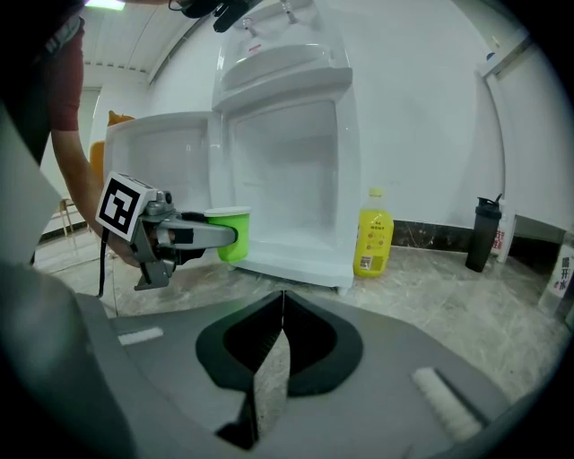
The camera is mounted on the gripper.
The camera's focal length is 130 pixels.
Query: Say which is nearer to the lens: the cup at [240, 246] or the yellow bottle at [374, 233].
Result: The cup
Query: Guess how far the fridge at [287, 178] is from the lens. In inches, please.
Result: 16.5in
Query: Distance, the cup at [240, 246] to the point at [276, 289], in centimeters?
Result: 12.9cm
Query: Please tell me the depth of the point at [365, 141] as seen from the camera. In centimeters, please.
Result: 39.4cm
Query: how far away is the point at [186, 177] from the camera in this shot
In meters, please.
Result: 0.282m
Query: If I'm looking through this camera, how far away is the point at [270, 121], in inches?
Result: 11.0in
